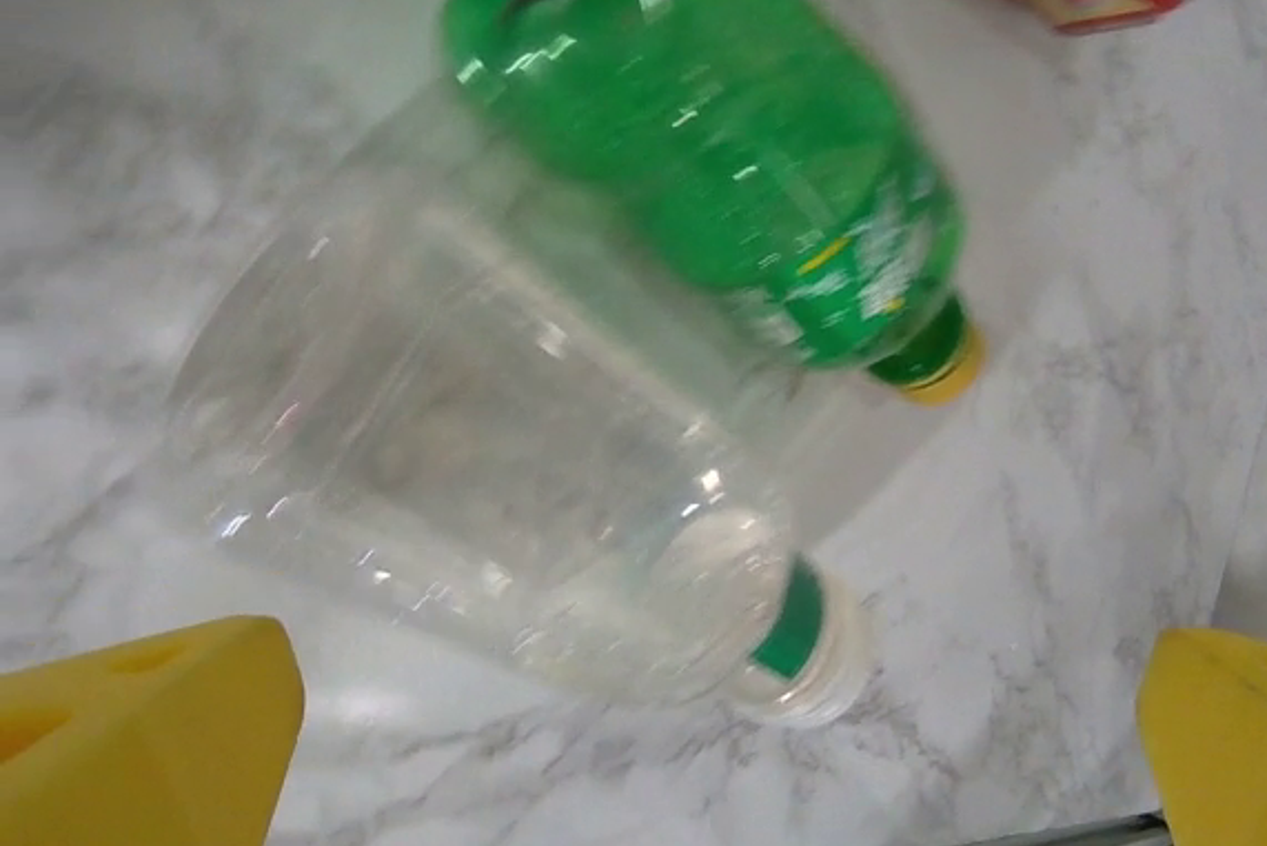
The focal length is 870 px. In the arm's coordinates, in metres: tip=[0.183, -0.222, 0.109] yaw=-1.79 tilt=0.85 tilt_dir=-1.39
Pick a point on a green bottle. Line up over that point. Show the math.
Green bottle: at (649, 43)
Where the gripper would land: (340, 471)
Error right in the image ≈ 0.036 m
Error up in the image ≈ 0.075 m
Image right, in the arm's axes = (cos(yaw), sin(yaw)) = (cos(-1.79), sin(-1.79)) = (-0.217, -0.976)
Image up, in the arm's axes = (-sin(yaw), cos(yaw)) = (0.976, -0.217)
Move = error right * image right + error up * image up = 0.036 * (-0.217, -0.976) + 0.075 * (0.976, -0.217) = (0.065, -0.051) m
Target = tip + move = (0.183, -0.222) + (0.065, -0.051) = (0.248, -0.273) m
Distance to move = sqrt(0.065^2 + (-0.051)^2) = 0.083 m
Already lined up (within 0.02 m)? 0.083 >= 0.02, so no
